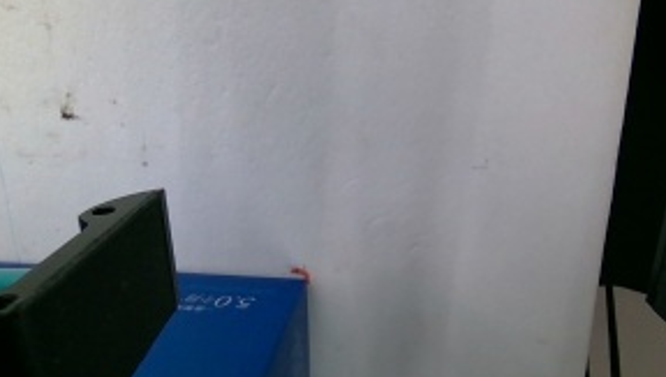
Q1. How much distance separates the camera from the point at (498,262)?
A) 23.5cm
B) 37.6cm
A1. A

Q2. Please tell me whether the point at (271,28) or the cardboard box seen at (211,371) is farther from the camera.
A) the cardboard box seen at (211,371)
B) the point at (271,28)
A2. B

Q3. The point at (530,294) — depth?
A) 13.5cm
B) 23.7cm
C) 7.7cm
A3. B

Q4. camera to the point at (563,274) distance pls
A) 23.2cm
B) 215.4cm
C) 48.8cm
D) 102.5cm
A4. A

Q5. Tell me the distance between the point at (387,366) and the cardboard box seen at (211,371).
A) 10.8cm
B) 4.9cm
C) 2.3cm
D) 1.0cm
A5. A

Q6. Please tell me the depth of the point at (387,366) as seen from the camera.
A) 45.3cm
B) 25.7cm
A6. B

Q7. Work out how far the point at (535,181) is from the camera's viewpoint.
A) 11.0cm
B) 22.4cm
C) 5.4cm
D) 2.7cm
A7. B

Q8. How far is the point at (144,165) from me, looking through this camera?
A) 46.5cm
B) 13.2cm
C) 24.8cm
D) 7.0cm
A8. C

